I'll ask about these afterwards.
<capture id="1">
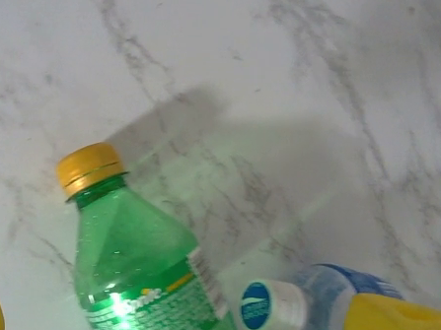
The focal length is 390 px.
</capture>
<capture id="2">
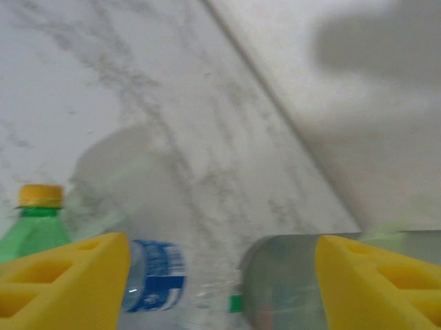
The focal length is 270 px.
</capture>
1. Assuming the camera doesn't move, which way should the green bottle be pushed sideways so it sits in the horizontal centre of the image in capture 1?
right
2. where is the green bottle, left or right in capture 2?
left
